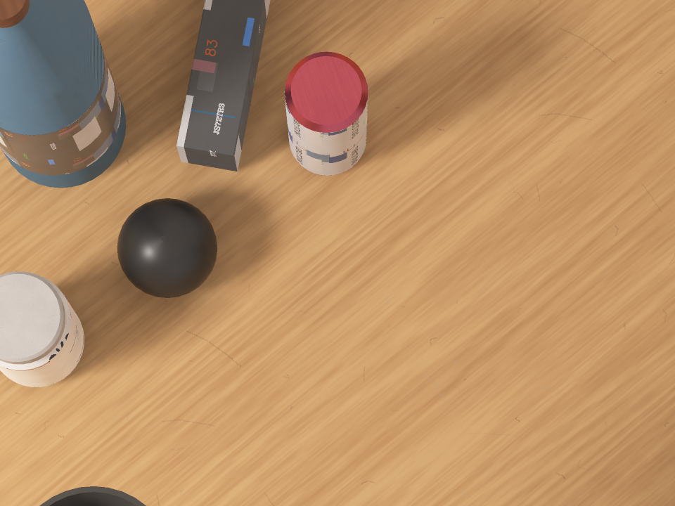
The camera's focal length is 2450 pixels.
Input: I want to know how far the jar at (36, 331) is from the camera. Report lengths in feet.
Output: 5.1 ft
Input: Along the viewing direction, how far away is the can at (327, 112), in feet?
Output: 5.1 ft
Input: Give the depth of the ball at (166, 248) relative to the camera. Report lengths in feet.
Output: 5.3 ft
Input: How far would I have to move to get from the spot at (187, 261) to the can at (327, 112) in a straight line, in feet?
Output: 0.5 ft
